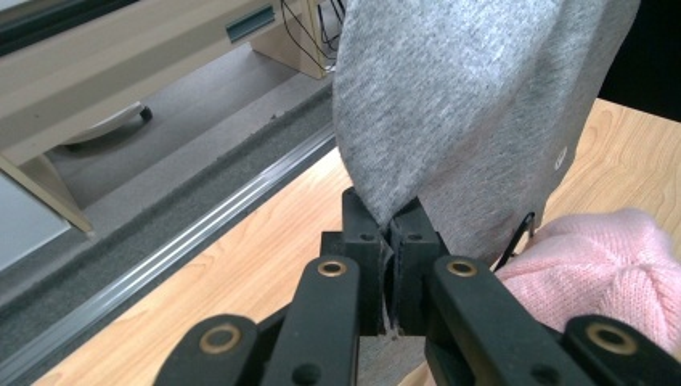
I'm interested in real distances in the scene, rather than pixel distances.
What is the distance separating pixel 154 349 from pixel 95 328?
89.3cm

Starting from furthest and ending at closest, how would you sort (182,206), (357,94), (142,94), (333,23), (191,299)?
(333,23)
(182,206)
(142,94)
(191,299)
(357,94)

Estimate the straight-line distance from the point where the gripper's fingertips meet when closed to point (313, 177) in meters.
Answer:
0.338

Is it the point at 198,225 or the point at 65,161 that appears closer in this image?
the point at 198,225

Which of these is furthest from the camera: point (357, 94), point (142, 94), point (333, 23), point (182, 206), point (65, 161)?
point (333, 23)

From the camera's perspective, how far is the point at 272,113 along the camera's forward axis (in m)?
1.534

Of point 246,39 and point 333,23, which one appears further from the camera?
point 333,23

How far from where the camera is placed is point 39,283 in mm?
1120

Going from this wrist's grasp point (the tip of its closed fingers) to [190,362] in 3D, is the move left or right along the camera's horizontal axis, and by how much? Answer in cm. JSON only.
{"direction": "left", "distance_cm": 3.2}

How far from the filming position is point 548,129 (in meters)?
0.134

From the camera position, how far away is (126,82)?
1.097 m

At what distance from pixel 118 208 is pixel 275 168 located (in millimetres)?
599

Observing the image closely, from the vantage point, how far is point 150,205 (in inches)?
50.17

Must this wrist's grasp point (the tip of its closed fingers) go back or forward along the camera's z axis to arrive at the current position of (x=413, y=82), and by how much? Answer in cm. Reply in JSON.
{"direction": "back", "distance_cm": 2.7}

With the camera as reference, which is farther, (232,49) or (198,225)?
(232,49)

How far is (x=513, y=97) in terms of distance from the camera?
0.356 ft

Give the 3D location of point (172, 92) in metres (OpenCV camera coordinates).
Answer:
(-0.847, -0.506, 1.744)

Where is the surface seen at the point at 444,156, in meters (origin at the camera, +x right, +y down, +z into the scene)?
(0.028, -0.010, 0.096)

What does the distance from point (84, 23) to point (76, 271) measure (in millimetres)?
821

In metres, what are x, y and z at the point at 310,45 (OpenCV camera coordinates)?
(-0.136, -0.659, 1.556)

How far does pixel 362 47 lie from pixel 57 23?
846 mm

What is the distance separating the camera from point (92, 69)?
101.9 centimetres

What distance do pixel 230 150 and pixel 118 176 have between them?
46.6cm

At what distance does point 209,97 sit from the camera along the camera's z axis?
66.01 inches

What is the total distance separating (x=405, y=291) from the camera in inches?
3.24

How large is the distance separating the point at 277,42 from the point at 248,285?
1.599 metres

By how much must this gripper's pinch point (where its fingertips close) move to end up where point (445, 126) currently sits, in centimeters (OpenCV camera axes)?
(1.8, -2.5, -2.3)
